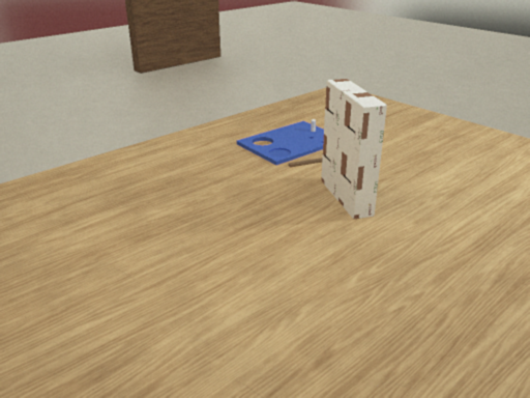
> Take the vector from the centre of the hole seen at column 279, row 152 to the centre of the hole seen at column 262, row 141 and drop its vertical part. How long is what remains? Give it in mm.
roughly 62 millimeters
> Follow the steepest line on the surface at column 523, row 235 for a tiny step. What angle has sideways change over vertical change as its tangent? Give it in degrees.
roughly 90°
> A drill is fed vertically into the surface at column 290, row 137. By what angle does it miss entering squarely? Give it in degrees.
roughly 0°
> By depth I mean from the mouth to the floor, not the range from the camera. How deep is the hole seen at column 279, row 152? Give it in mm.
roughly 3 millimeters
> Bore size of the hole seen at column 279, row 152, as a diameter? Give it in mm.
roughly 40 millimeters
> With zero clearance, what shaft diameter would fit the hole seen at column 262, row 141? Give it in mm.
roughly 42 millimeters
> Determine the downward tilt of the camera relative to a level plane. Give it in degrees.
roughly 29°
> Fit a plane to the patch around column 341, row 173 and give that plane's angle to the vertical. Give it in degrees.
roughly 0°
